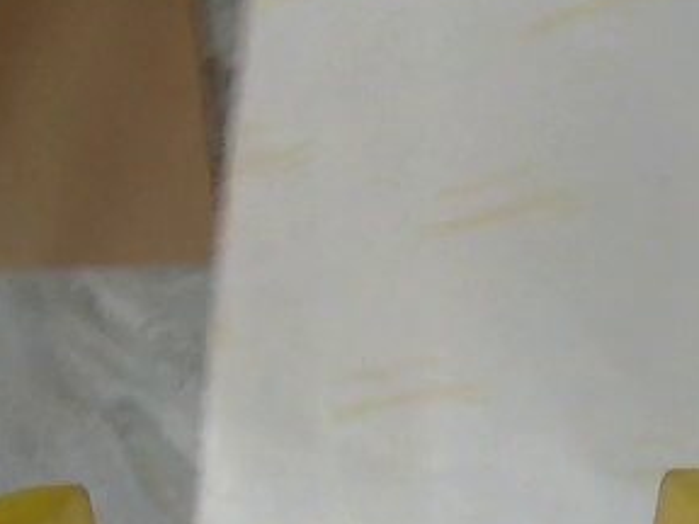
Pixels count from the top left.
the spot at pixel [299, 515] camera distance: 22.7 cm
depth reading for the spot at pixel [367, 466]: 21.8 cm
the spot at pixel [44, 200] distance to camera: 27.5 cm
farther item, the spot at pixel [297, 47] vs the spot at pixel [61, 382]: The spot at pixel [61, 382]
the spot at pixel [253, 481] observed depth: 23.1 cm
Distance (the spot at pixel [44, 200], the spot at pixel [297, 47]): 10.8 cm
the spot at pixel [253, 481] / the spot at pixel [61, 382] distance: 8.4 cm
